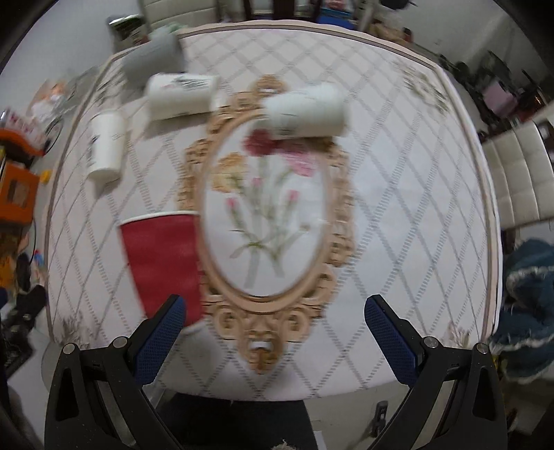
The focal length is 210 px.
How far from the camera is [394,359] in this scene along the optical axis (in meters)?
0.072

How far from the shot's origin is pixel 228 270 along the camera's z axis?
0.778 feet

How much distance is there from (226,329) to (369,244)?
0.660ft

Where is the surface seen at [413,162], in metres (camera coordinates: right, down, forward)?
(0.213, -0.111, 0.265)

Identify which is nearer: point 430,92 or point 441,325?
point 441,325

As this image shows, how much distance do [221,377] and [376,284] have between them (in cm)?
22.6

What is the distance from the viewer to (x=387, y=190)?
0.257 meters

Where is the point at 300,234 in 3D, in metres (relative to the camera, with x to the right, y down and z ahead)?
(0.029, -0.001, 0.245)

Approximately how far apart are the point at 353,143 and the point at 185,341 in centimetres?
34.2

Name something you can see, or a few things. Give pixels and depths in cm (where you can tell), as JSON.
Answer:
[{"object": "blue garment", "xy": [530, 305]}, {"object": "oval flower motif", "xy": [267, 215], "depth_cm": 24.7}, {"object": "grey cup", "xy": [154, 61]}]

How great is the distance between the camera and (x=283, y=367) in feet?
0.731

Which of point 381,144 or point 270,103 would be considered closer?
point 270,103

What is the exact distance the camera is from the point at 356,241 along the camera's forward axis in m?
0.246

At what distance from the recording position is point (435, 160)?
0.882 feet

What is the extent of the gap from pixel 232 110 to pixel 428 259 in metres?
0.353

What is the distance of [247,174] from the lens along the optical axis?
253 millimetres

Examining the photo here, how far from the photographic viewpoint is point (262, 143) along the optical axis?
0.850 ft

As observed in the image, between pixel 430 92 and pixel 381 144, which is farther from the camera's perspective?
pixel 430 92
